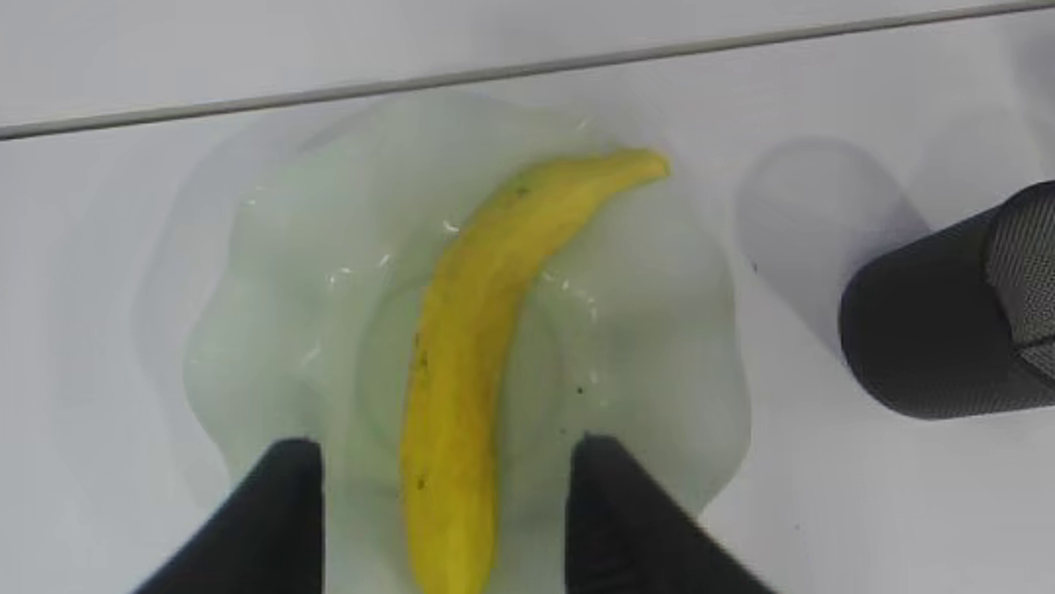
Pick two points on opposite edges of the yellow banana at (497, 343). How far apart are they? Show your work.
Real size ≈ 16.9 cm
Endpoints: (408, 548), (580, 157)
Size in the image = √((580 - 408)² + (548 - 157)²) = 427 px
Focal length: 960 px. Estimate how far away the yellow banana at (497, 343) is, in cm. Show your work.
Depth = focal length · real size / size in the image = 960 · 16.9 / 427 = 38.0 cm
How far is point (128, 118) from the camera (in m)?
0.443
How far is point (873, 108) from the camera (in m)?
0.479
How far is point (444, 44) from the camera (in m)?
0.465
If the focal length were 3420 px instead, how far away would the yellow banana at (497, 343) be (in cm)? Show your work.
Depth = focal length · real size / size in the image = 3420 · 16.9 / 427 = 135.4 cm
